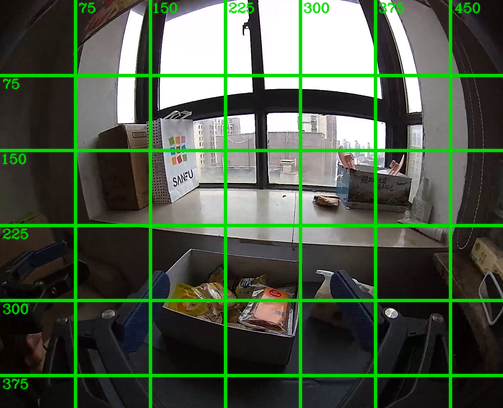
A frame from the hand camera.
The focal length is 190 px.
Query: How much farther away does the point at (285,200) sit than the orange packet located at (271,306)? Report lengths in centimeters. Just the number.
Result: 48.7
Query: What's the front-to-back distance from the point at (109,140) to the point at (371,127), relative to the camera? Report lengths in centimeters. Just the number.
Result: 12.3
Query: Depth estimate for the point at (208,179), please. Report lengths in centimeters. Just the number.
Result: 112.8
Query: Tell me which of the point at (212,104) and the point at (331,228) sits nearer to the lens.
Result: point at (331,228)
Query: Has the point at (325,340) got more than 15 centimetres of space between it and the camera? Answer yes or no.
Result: Yes.
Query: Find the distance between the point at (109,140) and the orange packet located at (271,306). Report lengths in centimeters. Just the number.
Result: 90.8
